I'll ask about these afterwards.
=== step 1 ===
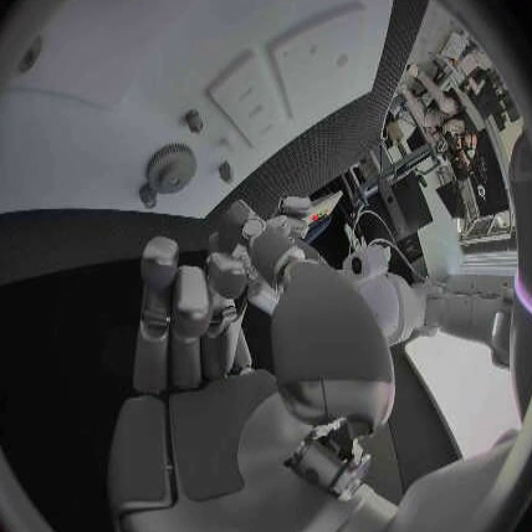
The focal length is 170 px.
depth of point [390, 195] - 0.92 m
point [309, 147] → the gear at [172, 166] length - 0.27 m
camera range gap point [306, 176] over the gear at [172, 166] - 0.29 m
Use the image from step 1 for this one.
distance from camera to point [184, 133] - 0.14 m
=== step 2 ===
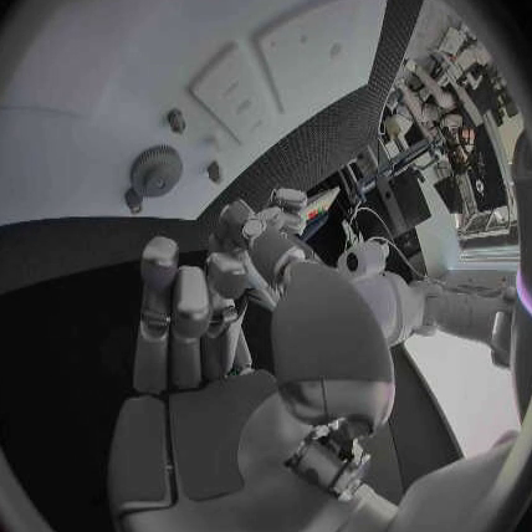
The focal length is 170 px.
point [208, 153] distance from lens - 0.19 m
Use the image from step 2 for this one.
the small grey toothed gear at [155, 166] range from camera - 0.14 m
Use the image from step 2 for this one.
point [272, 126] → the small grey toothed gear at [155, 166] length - 0.16 m
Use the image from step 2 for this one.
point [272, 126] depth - 0.21 m
